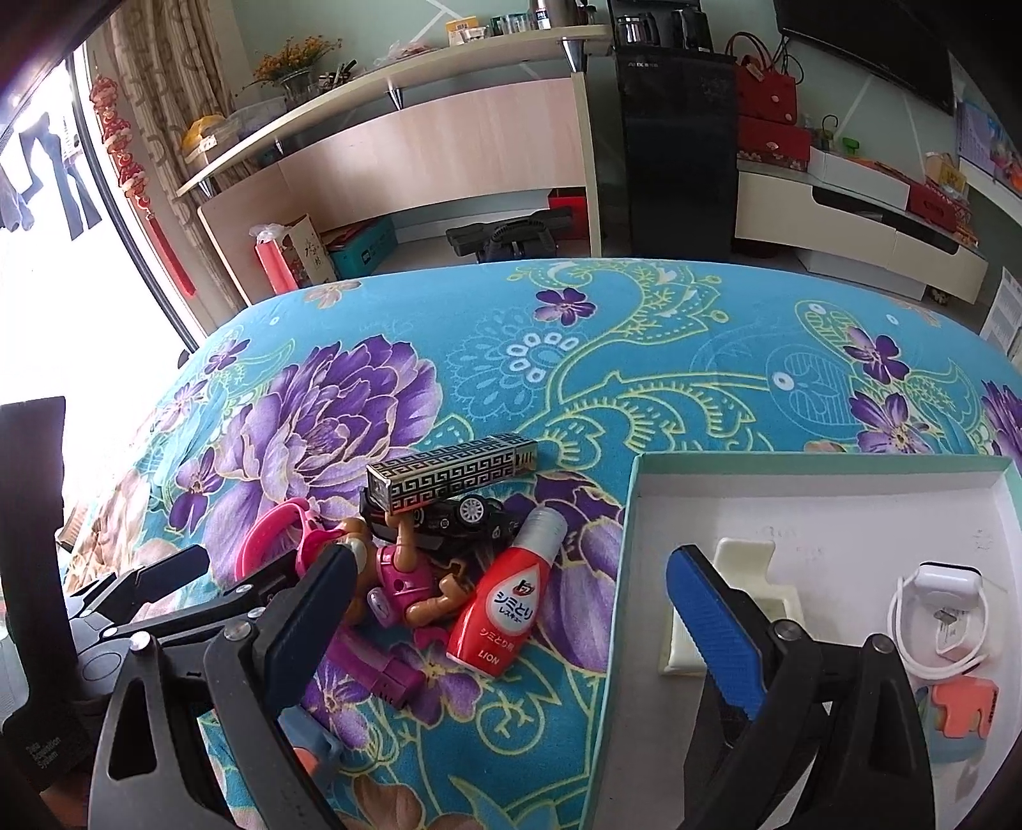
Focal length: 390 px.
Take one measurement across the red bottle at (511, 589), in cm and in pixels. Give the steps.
Physical size: about 2.5 cm
Edge pixels: (485, 573), (539, 607)
Size in the image = sqrt((539 - 485)^2 + (607 - 573)^2) = 64 px
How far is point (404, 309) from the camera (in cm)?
31.1
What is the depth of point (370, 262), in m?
1.401
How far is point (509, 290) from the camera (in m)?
0.290
